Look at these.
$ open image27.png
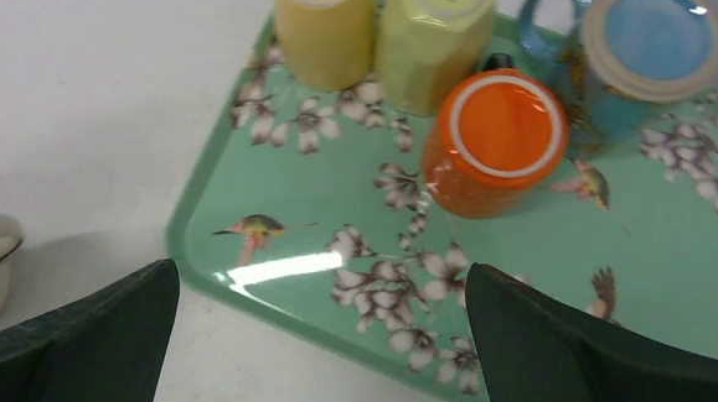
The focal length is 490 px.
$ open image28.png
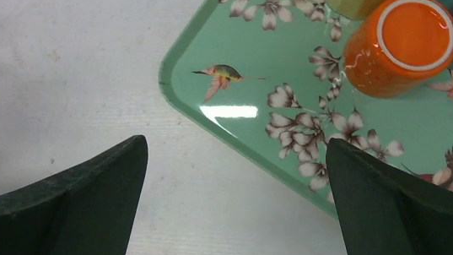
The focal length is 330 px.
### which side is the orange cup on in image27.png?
Right.

